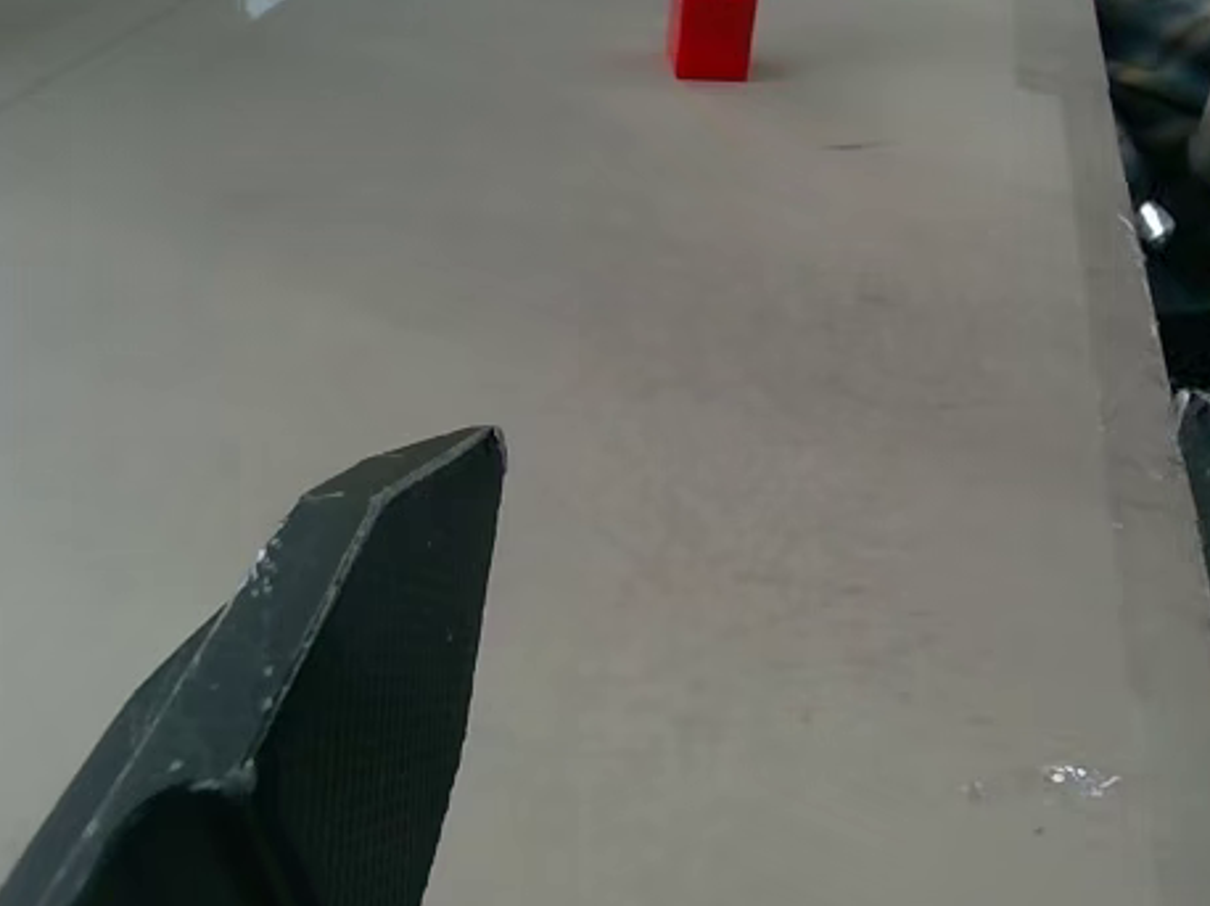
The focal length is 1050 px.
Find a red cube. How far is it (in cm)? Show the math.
Pixel: (709, 35)
Edge pixels: (669, 17), (750, 24)
Size in the image = √((750 − 669)² + (24 − 17)²) = 81 px
True size ≈ 3.1 cm
Distance = focal length × true size / size in the image = 1050 × 3.1 / 81 = 40.2 cm
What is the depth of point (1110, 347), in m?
0.31
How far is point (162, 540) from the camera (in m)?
0.21
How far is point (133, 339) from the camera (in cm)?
25.6
